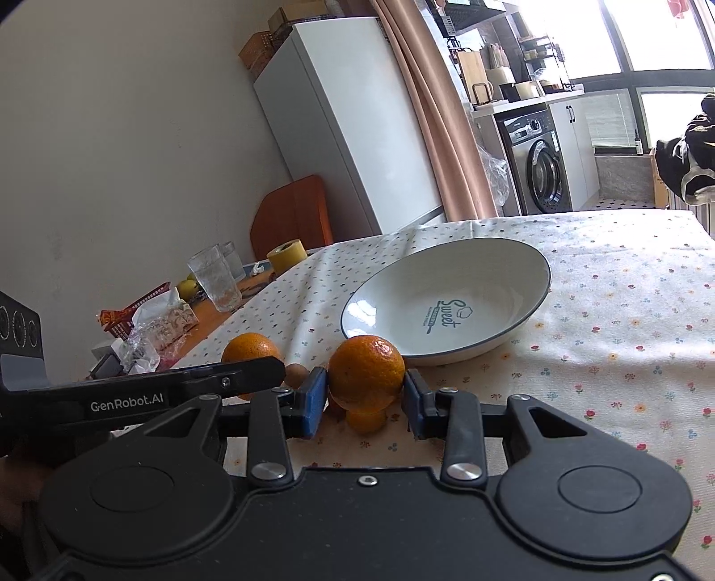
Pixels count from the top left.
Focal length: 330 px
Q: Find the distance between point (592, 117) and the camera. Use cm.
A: 194.6 cm.
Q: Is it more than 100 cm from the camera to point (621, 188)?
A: Yep.
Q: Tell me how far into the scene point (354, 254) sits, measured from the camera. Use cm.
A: 62.5 cm.
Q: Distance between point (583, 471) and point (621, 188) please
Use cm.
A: 289.0 cm.
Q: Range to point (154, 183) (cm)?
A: 115.0 cm.
